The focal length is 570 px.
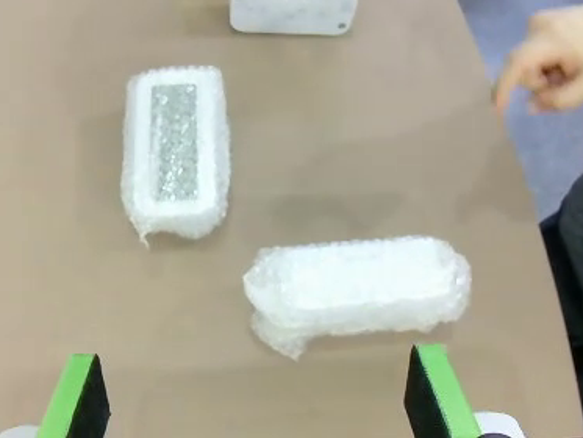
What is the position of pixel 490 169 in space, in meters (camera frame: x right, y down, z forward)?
(0.210, -0.051, 0.577)

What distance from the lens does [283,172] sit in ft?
1.778

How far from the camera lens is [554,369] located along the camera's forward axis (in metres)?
0.487

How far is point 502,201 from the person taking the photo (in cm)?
56.2

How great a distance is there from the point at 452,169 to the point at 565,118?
1594mm

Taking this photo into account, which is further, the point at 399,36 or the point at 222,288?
the point at 399,36

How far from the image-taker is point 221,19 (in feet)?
2.037

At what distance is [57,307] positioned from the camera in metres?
0.454

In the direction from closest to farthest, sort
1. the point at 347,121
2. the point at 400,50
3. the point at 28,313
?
the point at 28,313 → the point at 347,121 → the point at 400,50

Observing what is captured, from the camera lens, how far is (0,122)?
20.74 inches

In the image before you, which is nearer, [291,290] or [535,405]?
[291,290]

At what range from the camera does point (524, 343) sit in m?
0.496

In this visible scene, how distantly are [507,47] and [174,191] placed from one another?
1.878m

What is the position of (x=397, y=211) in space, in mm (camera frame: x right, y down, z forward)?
(102, -6, 539)

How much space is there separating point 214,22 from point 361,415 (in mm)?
443

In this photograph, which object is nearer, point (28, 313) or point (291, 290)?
point (291, 290)

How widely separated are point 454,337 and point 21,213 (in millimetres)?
410

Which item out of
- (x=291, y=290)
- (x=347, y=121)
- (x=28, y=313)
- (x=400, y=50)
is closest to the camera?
(x=291, y=290)

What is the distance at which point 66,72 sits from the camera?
564 mm

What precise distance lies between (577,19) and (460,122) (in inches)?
7.67

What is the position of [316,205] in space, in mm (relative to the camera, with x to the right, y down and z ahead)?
(23, -12, 530)

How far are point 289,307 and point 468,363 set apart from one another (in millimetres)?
188

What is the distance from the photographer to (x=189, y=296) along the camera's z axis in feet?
1.560
